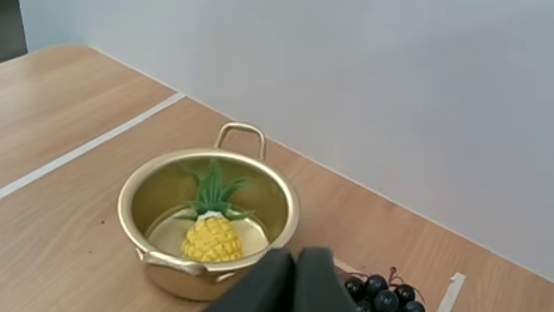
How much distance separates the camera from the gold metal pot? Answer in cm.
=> 54.3 cm.
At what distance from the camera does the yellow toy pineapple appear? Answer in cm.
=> I'd estimate 49.4 cm.
